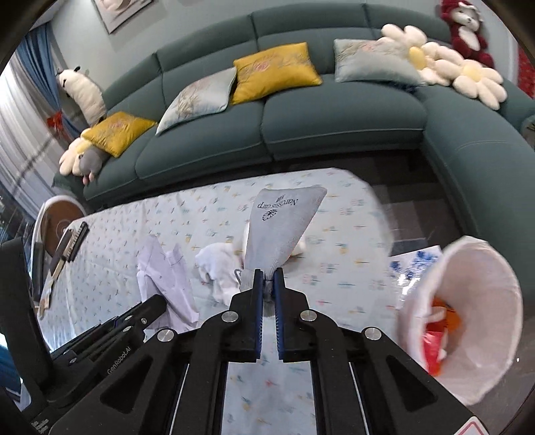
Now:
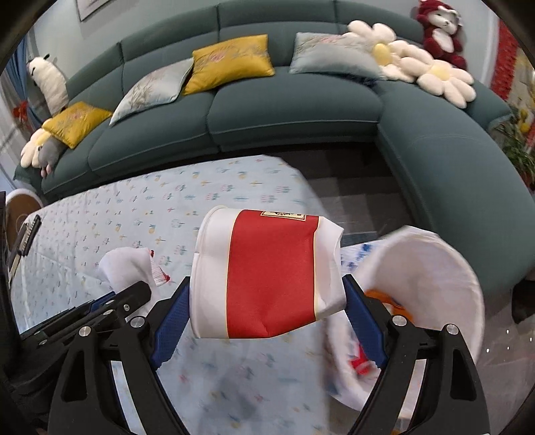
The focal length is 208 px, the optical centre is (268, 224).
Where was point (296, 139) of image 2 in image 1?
[348, 148]
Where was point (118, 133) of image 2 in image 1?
[167, 142]
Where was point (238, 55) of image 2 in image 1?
[283, 64]
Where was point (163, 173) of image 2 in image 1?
[233, 184]
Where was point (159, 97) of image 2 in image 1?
[207, 106]
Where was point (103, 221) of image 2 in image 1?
[169, 231]
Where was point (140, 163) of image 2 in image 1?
[192, 172]
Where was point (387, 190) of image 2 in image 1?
[433, 197]
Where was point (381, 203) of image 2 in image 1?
[428, 209]
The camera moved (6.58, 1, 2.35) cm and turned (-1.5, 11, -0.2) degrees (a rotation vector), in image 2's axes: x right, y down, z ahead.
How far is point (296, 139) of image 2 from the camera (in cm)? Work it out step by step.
Same point in image 1: (348, 148)
Lens distortion: too large to triangulate
Depth ≈ 78.4 cm
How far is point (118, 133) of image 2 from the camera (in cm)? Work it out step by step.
Same point in image 1: (167, 142)
Lens distortion: too large to triangulate
Depth ≈ 71.4 cm
